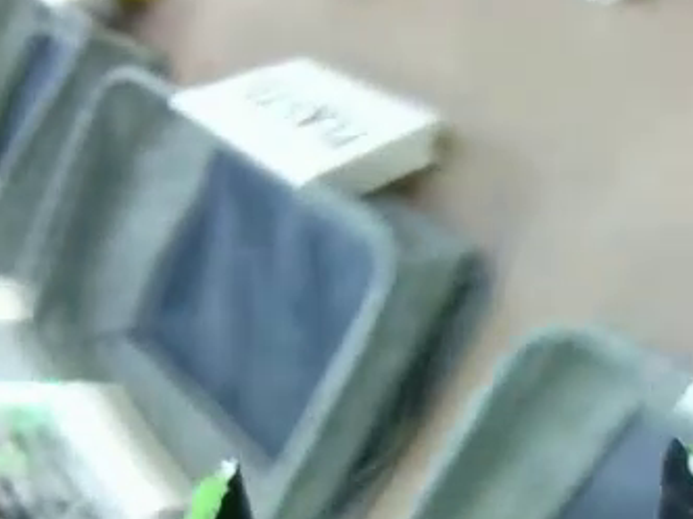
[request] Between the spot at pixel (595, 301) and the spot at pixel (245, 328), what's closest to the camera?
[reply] the spot at pixel (595, 301)
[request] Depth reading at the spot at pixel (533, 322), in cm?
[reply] approx. 41.3 centimeters
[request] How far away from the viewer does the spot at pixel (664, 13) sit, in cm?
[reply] approx. 40.3 centimeters
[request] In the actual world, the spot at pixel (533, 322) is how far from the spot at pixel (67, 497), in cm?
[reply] approx. 61.6 centimeters
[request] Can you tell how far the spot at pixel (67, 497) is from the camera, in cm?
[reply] approx. 79.7 centimeters
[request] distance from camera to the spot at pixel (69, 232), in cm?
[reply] approx. 54.6 centimeters
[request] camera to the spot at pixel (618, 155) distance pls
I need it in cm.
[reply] approx. 40.3 centimeters
